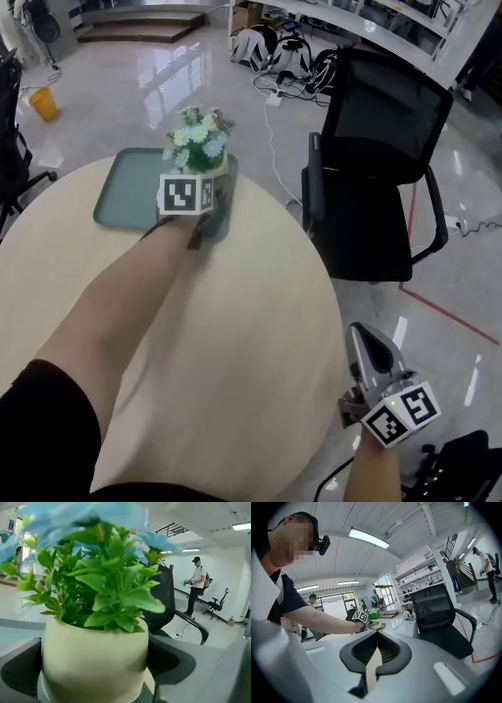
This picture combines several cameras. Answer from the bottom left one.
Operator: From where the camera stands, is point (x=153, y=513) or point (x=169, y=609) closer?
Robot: point (x=169, y=609)
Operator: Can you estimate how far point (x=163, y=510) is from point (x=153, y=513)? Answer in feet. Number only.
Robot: 1.1
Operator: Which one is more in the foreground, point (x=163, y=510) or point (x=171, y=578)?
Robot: point (x=171, y=578)
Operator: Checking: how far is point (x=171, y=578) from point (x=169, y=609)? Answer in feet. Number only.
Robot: 0.8
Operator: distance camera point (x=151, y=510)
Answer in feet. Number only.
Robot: 6.9
